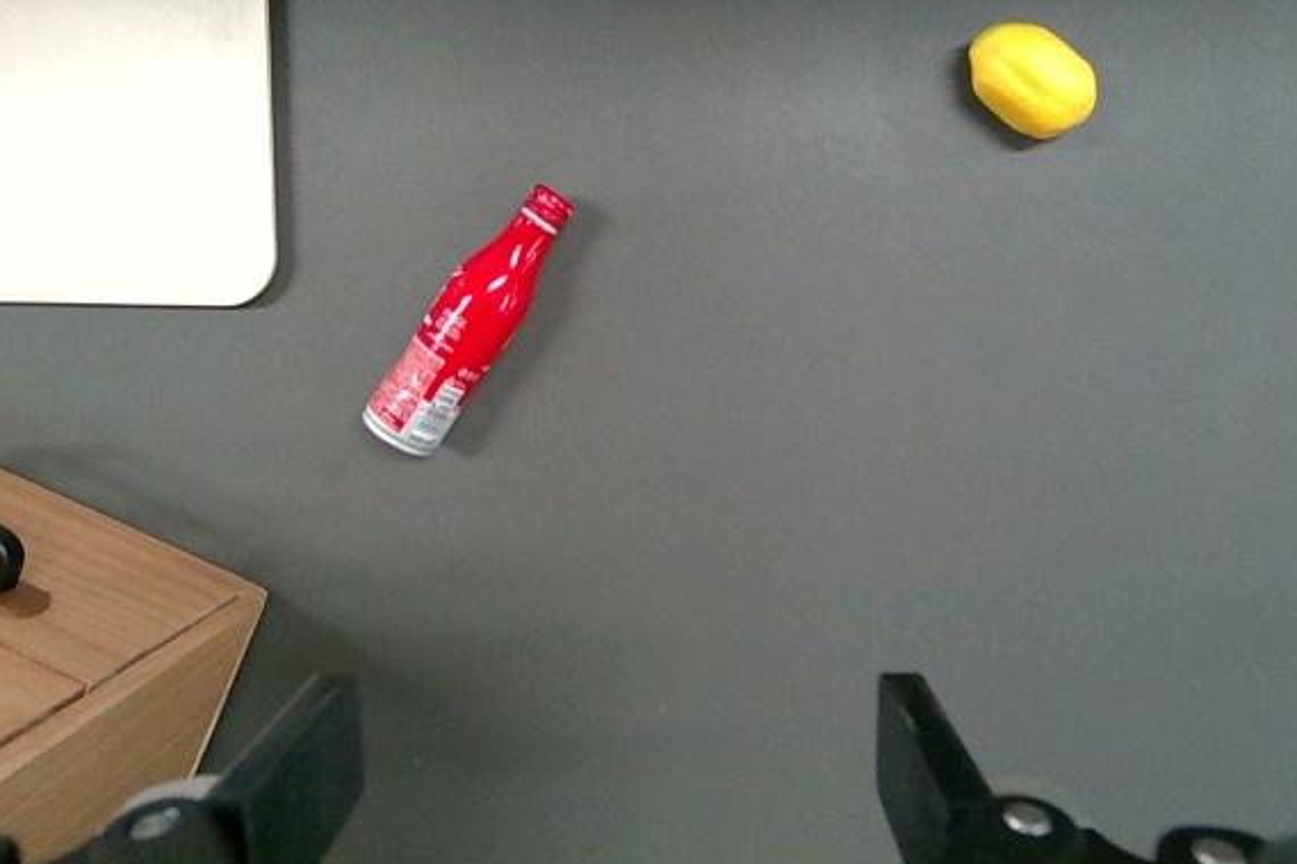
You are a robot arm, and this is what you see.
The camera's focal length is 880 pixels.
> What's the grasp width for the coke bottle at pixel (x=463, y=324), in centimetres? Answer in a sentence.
Measured across, the coke bottle at pixel (x=463, y=324) comes to 5.2 cm.
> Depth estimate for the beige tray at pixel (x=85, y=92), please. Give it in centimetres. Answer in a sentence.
The estimated depth of the beige tray at pixel (x=85, y=92) from the camera is 57.8 cm.
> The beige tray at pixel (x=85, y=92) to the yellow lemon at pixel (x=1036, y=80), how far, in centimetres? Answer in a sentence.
As the crow flies, the beige tray at pixel (x=85, y=92) to the yellow lemon at pixel (x=1036, y=80) is 60.8 cm.
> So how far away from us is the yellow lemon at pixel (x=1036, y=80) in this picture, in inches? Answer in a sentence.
Seen from the camera, the yellow lemon at pixel (x=1036, y=80) lies at a depth of 20.4 in.
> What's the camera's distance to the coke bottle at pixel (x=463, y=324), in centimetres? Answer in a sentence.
The coke bottle at pixel (x=463, y=324) sits 53.3 cm from the camera.
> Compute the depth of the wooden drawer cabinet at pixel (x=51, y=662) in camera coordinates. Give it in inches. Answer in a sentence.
The wooden drawer cabinet at pixel (x=51, y=662) is at a depth of 17.5 in.
